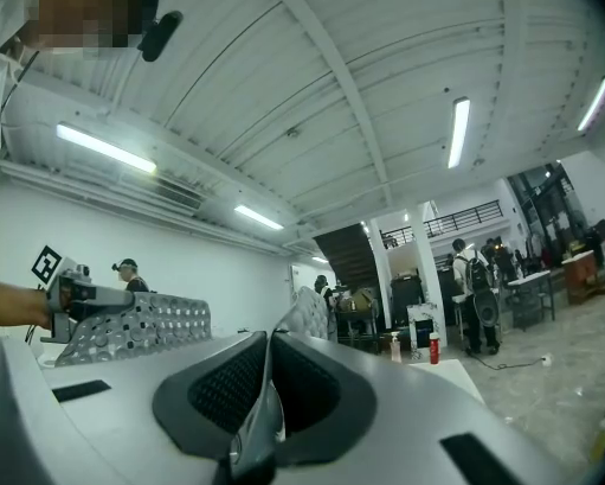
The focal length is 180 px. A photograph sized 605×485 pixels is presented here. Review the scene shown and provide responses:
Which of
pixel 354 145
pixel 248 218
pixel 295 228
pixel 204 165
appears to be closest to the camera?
pixel 204 165

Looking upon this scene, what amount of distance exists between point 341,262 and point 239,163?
3.839m

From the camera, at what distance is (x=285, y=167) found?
7.842 feet

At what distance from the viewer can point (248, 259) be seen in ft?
13.858

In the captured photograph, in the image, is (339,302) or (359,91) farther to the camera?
(339,302)

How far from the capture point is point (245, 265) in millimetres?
4118

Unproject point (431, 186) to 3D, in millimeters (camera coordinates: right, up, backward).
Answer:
(2624, 1090, -3241)

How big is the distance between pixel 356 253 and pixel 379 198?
5.679 ft

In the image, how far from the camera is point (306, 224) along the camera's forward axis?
12.205 feet

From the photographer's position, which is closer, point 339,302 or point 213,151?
point 213,151

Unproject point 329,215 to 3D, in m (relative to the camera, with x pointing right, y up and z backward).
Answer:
(0.607, 0.597, -3.970)

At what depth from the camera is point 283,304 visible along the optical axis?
501.0 cm

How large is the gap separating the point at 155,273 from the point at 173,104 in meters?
2.457

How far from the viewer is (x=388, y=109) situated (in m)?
1.662

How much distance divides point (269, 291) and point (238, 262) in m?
1.229

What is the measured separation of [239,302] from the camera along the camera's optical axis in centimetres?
371.2

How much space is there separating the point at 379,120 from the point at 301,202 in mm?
1898

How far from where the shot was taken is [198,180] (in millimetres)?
2272

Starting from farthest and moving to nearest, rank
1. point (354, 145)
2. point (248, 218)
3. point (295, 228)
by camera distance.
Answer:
point (295, 228) > point (248, 218) > point (354, 145)

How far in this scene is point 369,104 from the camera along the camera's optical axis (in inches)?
62.99

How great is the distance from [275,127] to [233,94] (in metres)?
0.569

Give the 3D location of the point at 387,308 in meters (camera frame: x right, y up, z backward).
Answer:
(1.703, -1.291, -3.360)
